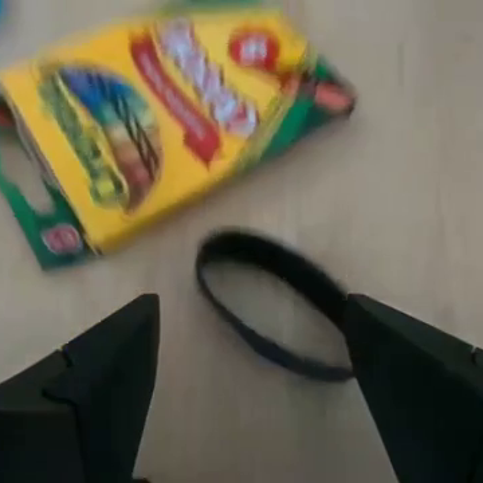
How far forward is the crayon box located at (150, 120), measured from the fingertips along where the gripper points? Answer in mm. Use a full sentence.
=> The approach-axis offset between the TCP and the crayon box located at (150, 120) is 47 mm.
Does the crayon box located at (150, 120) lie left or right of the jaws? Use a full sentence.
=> To grasp the crayon box located at (150, 120), the jaws have to slide left.
